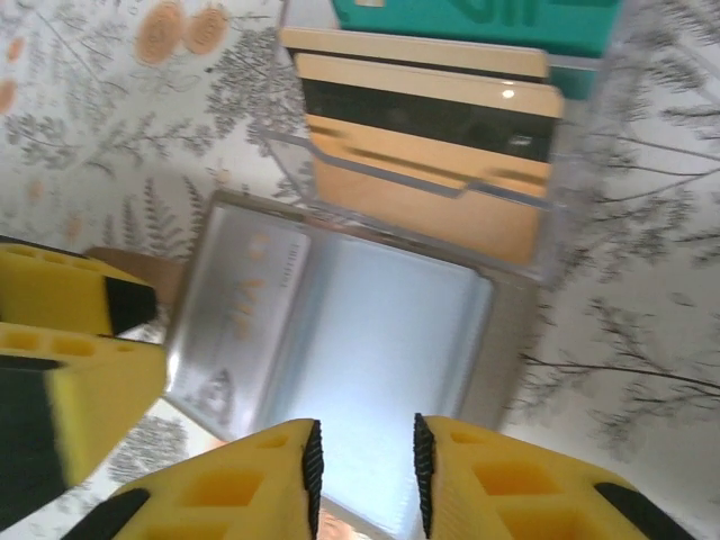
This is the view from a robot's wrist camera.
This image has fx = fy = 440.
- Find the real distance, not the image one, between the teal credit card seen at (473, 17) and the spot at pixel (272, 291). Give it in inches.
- Estimated: 4.8 inches.
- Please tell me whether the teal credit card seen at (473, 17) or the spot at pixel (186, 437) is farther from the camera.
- The farther one is the spot at pixel (186, 437).
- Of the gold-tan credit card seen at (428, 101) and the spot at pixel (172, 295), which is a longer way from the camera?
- That would be the spot at pixel (172, 295).
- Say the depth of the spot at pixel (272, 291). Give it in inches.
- The spot at pixel (272, 291) sits about 7.2 inches away.
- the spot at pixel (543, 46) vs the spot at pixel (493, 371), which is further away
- The spot at pixel (493, 371) is more distant.
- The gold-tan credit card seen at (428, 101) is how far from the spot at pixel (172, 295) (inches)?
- That's roughly 6.4 inches.
